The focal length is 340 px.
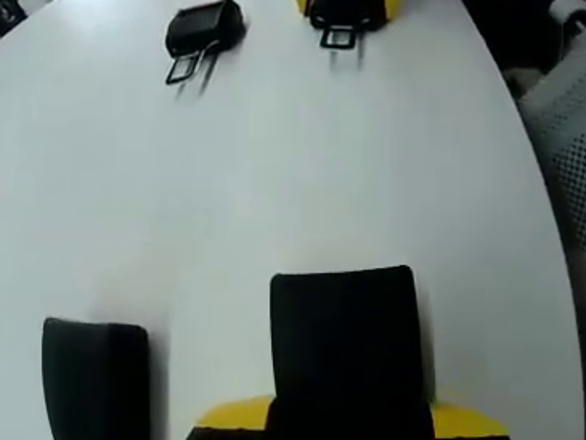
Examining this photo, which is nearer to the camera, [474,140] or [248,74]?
[474,140]

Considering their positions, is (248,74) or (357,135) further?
(248,74)

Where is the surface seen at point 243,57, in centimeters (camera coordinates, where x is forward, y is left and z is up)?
(21.3, 3.7, 11.1)

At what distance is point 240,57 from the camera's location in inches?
8.39

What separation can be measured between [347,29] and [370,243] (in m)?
0.153

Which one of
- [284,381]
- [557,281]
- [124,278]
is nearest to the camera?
[284,381]

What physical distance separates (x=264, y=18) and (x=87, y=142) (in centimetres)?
15.9

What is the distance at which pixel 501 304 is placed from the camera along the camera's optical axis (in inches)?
4.89

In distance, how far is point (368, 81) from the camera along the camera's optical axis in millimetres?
186

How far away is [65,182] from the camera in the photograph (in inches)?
7.67

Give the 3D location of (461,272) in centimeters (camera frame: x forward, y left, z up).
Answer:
(13.3, -7.3, -2.3)

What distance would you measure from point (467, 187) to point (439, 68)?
0.089 m

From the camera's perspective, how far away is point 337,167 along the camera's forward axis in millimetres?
164

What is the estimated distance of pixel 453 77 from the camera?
181 millimetres

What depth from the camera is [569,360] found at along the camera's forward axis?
0.106 metres

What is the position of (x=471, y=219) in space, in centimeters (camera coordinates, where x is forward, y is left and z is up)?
(14.3, -8.2, 0.1)

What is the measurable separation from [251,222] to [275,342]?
67mm

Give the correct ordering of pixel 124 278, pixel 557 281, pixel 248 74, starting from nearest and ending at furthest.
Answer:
pixel 557 281 → pixel 124 278 → pixel 248 74

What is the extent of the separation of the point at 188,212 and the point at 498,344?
0.158m

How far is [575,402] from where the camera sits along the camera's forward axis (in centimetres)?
9.7

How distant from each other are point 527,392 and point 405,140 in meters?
0.137

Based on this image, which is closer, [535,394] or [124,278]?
[535,394]

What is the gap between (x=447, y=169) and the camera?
0.155 metres
